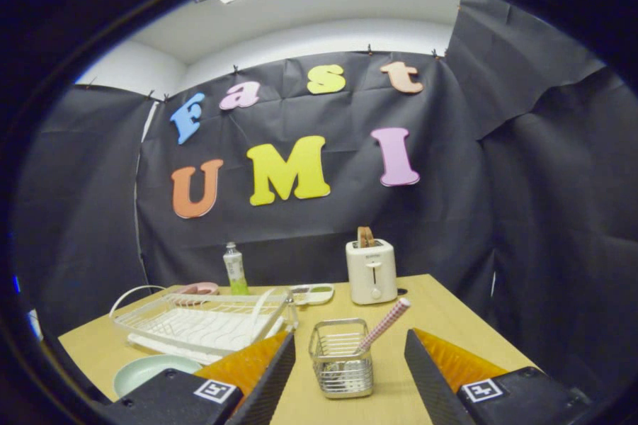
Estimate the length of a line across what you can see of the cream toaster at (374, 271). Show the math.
Physical size: about 12.3 cm
Opposite edges: (348, 274), (395, 269)
Size in the image = sqrt((395 - 348)^2 + (274 - 269)^2) = 47 px
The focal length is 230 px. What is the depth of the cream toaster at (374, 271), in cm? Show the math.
Depth = focal length * physical size / size in the image = 230 * 12.3 / 47 = 60.2 cm
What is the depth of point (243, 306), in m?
0.572
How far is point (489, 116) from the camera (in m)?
0.641
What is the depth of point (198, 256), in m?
0.921
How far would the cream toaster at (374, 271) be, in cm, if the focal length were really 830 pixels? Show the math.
Depth = focal length * physical size / size in the image = 830 * 12.3 / 47 = 217.2 cm
